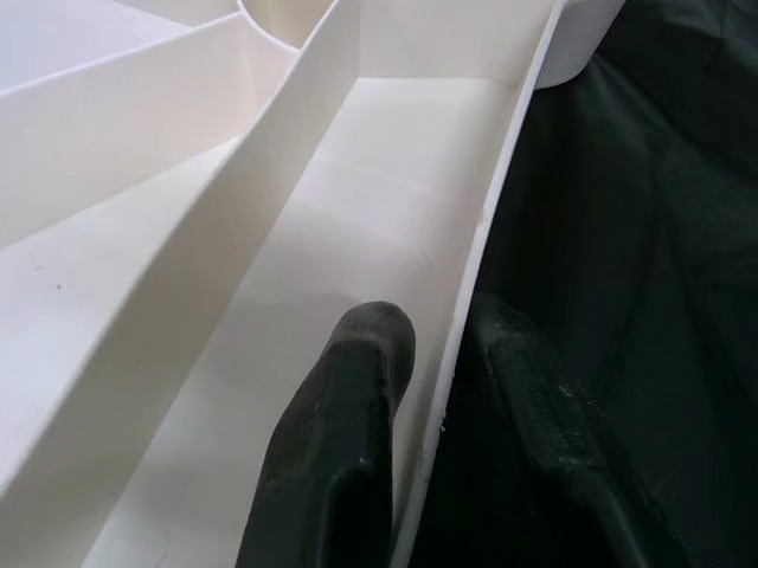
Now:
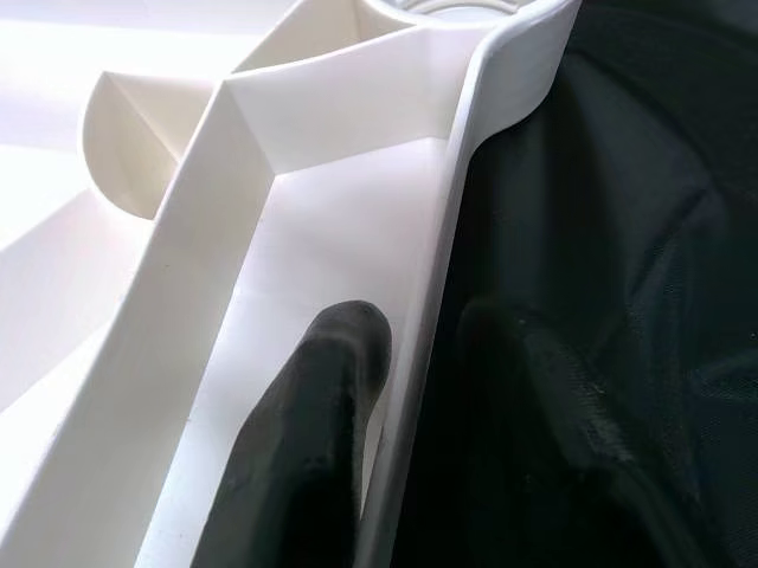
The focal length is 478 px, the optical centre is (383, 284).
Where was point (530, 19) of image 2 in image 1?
out of view
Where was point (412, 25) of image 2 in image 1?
out of view
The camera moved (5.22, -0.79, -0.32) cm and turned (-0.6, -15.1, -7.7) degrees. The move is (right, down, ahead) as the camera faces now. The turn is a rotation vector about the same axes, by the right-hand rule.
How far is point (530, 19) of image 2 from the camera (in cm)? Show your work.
Same point in image 1: out of view, so can't triangulate
Depth ≈ 11.7 cm
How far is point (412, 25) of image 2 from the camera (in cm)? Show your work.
Same point in image 1: out of view, so can't triangulate
Depth ≈ 12.5 cm
